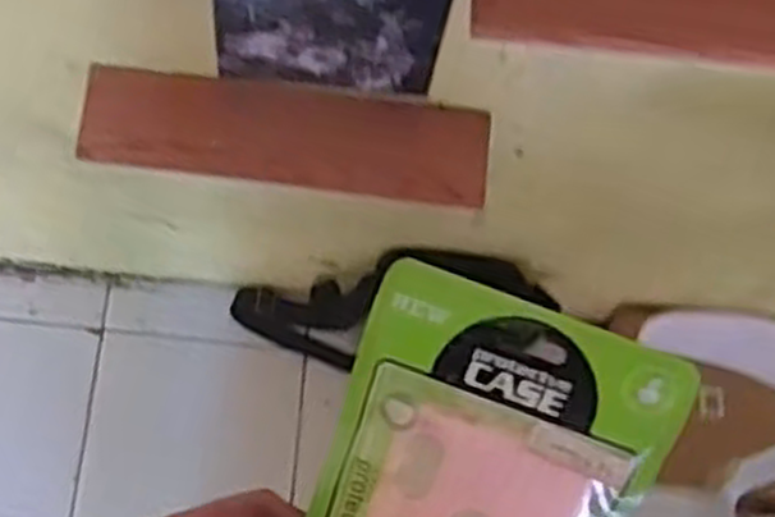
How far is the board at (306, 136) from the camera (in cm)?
100.7
